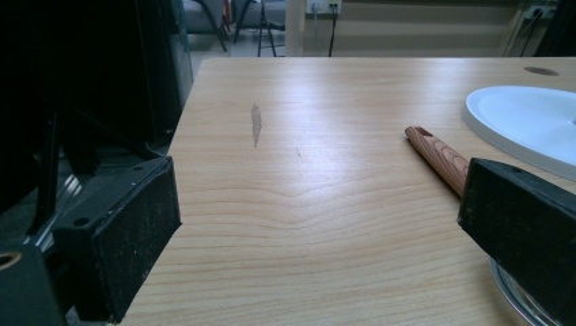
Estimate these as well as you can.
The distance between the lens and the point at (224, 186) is two hundred five millimetres.
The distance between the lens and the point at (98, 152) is one thousand three hundred thirty-two millimetres.
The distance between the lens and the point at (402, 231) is one hundred seventy-five millimetres.
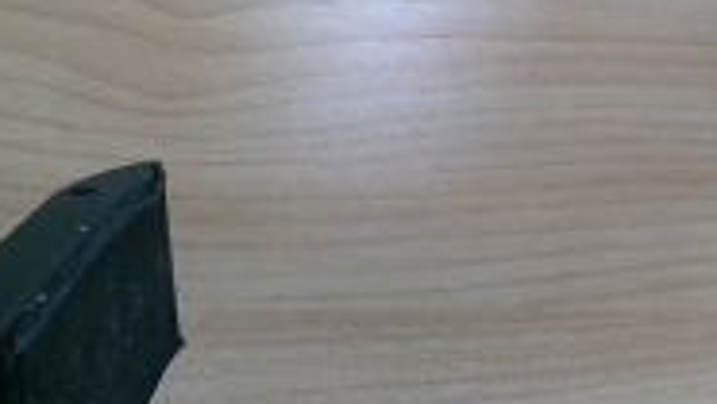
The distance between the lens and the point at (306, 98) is one hundred sixty-seven millimetres.
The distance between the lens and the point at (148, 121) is one hundred fifty-six millimetres.
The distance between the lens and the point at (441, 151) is one hundred sixty-five millimetres.
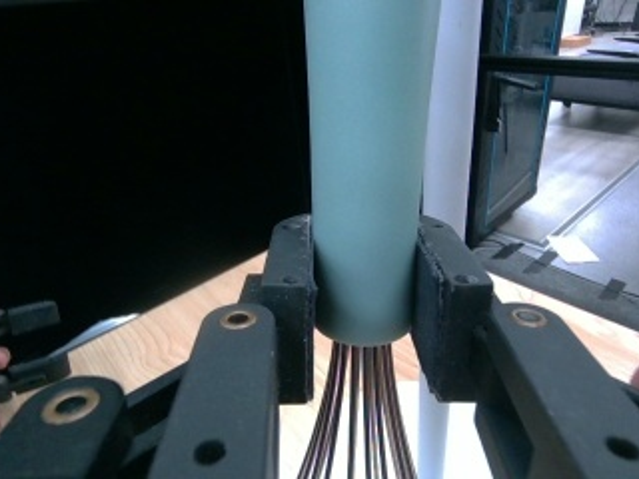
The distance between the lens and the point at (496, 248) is one thousand seven hundred seventy-eight millimetres.
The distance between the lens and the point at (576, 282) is one thousand five hundred thirty-eight millimetres.
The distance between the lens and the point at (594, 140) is two thousand six hundred eighty-five millimetres.
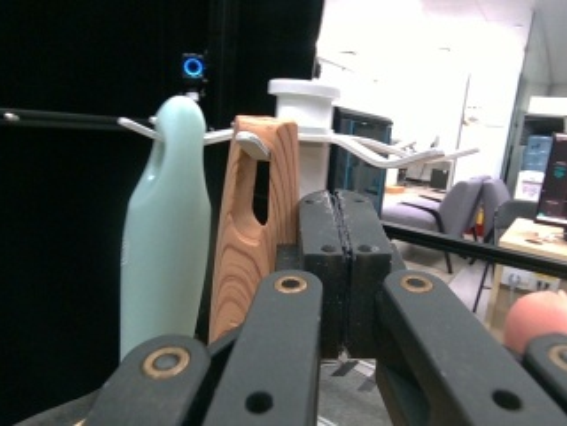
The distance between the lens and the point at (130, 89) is one thousand one hundred fifty-three millimetres.
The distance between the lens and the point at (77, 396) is one thousand two hundred sixty-nine millimetres.
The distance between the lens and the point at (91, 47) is one thousand fifty-two millimetres.
